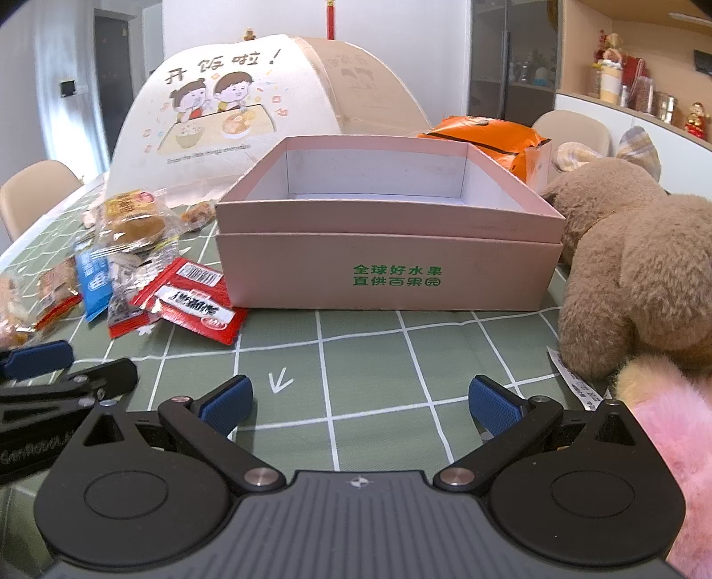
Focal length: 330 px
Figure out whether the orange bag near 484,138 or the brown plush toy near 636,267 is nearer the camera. The brown plush toy.
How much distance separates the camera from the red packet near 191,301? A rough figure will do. 187 mm.
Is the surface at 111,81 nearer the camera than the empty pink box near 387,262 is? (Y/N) N.
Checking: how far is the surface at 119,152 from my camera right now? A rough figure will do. 352 mm.
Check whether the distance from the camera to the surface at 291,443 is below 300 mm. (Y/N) Y.
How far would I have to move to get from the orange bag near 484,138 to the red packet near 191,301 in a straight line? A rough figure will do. 331 mm.
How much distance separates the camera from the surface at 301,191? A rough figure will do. 349 mm.
